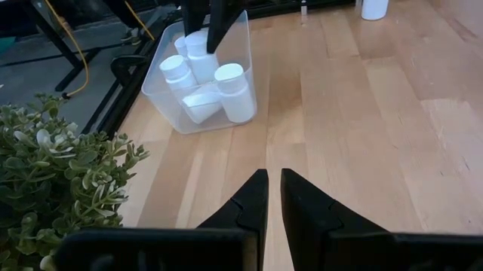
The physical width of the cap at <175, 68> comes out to 3.5 centimeters.
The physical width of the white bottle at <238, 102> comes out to 3.9 centimeters.
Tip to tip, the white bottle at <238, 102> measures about 7.9 centimeters.
